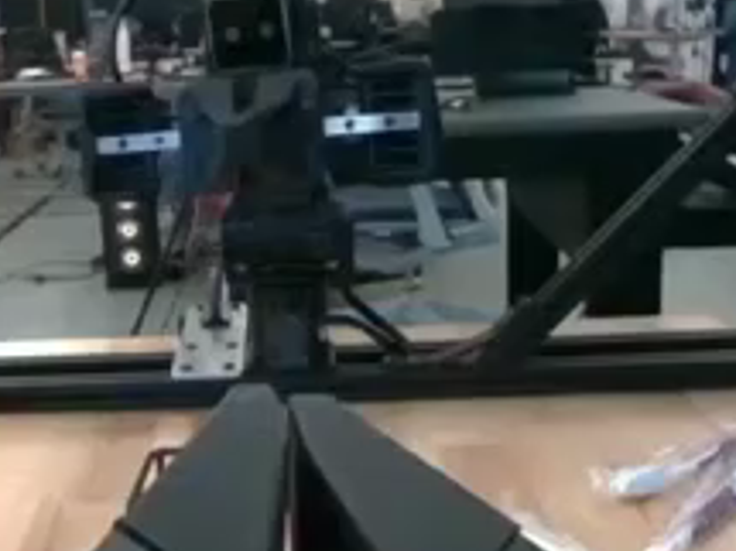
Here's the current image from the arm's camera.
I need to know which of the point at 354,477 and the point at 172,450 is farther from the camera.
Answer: The point at 172,450 is deeper.
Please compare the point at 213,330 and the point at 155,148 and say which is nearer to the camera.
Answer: The point at 155,148 is closest.
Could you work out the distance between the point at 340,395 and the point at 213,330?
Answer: ~12.3 centimeters
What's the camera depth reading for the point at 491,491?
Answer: Looks like 69.9 centimeters.
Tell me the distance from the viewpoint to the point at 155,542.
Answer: Its depth is about 7.2 centimeters.
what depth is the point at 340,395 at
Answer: Maybe 85.0 centimeters.
